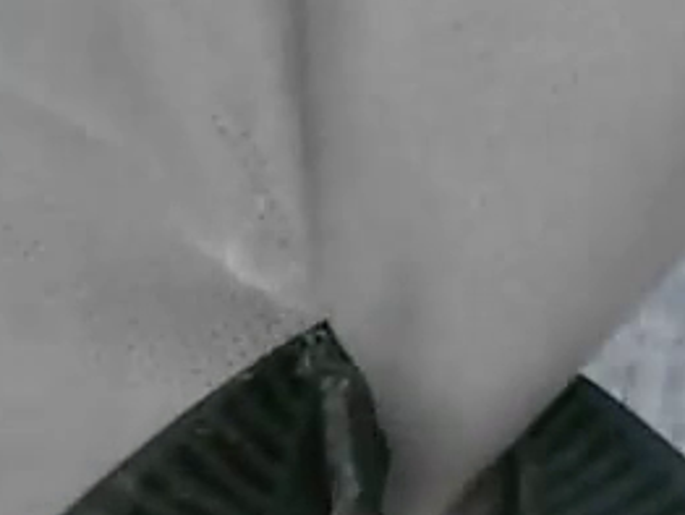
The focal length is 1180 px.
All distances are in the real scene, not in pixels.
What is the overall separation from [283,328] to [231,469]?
0.041m

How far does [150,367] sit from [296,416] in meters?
0.039

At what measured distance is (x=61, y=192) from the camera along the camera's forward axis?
0.468 feet

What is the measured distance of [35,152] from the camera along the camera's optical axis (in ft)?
0.464

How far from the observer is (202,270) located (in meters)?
0.145

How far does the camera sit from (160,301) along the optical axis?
0.477ft

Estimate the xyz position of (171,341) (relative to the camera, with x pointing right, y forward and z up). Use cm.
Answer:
(-2.0, 14.7, -1.0)

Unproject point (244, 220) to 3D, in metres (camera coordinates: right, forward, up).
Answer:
(-0.011, 0.142, 0.004)

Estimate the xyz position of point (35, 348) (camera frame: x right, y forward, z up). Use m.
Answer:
(-0.036, 0.147, -0.010)

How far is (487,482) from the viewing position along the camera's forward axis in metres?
0.119

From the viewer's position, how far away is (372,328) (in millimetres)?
134

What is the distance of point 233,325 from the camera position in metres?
0.146

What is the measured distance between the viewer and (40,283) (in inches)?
5.72

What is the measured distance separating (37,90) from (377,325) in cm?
4.8

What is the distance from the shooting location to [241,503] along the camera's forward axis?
102mm
